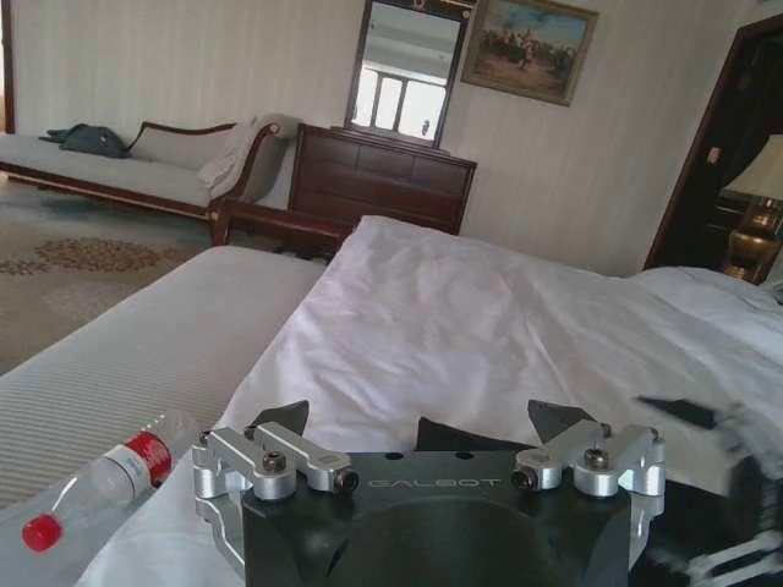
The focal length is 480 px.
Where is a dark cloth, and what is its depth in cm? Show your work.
Position in the image: (102, 141)
Opposite edges: (46, 132), (124, 144)
Span in the image = sqrt((124 - 46)**2 + (144 - 132)**2) = 79 px
Physical span ~ 52.6 cm
Distance from the camera = focal length * physical span / span in the image = 480 * 52.6 / 79 = 319.6 cm
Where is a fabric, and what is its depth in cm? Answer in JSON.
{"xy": [438, 327], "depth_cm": 84.0}
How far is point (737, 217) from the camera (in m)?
3.34
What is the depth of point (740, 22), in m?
3.25
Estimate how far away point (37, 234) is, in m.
2.62
